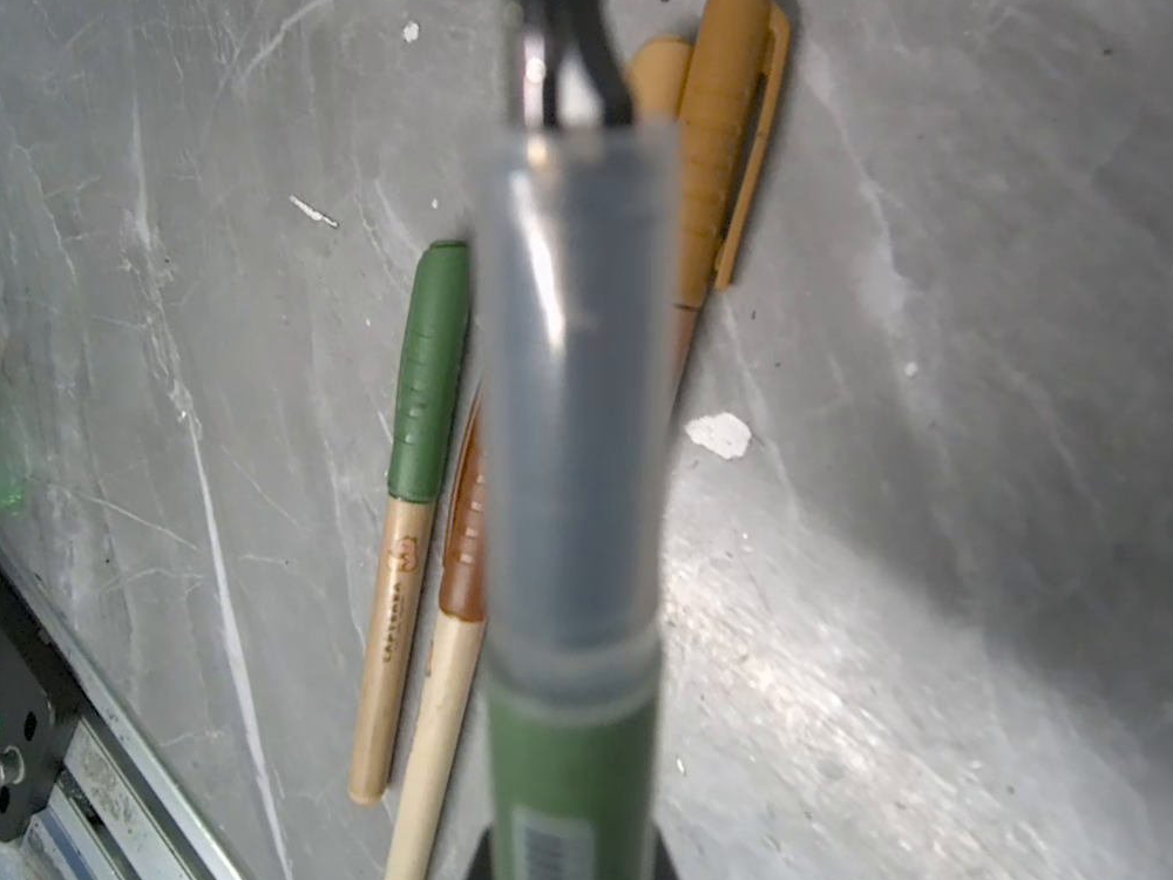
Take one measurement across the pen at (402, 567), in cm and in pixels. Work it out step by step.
Actual span: about 13.6 cm
Opposite edges: (370, 802), (447, 242)
Apparent span = sqrt((447 - 370)^2 + (802 - 242)^2) = 565 px
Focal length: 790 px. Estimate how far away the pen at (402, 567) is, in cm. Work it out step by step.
Distance from the camera = focal length * actual span / apparent span = 790 * 13.6 / 565 = 19.0 cm
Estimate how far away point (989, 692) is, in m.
0.14
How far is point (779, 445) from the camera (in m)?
0.16
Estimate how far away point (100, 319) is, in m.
0.26
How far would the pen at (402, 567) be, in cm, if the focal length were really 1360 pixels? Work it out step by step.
Distance from the camera = focal length * actual span / apparent span = 1360 * 13.6 / 565 = 32.7 cm
